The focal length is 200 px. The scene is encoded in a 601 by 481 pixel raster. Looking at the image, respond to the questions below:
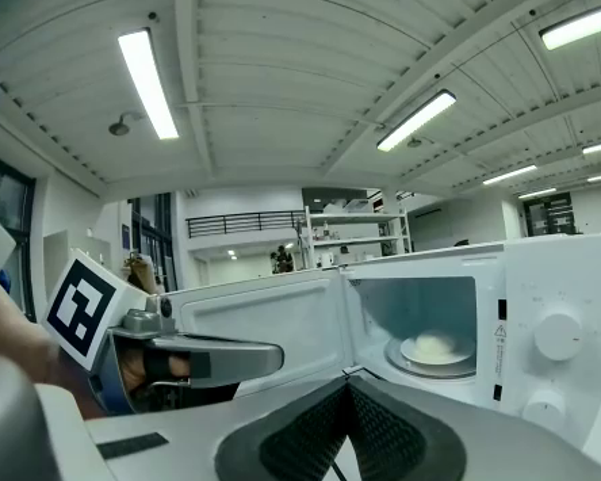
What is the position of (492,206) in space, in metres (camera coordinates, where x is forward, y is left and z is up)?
(3.467, -4.280, 0.991)

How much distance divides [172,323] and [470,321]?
555 millimetres

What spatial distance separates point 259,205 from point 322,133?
2.790 meters

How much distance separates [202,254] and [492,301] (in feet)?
17.971

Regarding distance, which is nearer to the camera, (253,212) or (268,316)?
(268,316)

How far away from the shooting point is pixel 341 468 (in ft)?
0.497

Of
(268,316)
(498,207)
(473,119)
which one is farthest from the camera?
(498,207)

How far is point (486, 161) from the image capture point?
9.841 ft

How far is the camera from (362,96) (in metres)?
2.118

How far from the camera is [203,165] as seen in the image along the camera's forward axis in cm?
320.2

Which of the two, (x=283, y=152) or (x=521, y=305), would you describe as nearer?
(x=521, y=305)

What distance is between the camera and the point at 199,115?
1.961 m

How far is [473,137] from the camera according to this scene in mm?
2544

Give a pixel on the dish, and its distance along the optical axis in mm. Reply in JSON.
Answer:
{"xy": [436, 347], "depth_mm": 281}

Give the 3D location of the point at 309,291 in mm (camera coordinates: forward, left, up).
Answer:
(402, -16, -102)

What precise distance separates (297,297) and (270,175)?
344.7 cm

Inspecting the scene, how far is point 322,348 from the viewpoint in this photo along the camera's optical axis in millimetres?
389

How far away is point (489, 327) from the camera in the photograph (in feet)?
0.458
